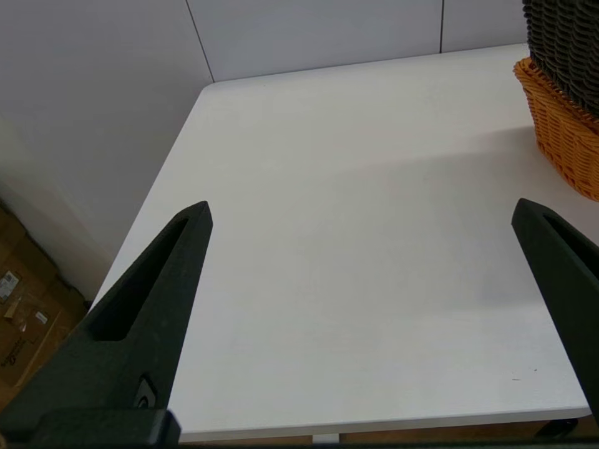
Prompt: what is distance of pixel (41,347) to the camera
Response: The camera is separated from pixel (41,347) by 1078mm.

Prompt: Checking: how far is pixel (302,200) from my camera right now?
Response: In this image, the depth of pixel (302,200) is roughly 447mm.

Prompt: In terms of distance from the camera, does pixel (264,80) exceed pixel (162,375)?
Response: yes

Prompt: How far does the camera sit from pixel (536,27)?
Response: Pixel (536,27) has a depth from the camera of 364mm.

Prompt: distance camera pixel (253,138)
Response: The picture puts pixel (253,138) at a depth of 556mm.

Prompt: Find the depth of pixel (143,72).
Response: The depth of pixel (143,72) is 712mm.

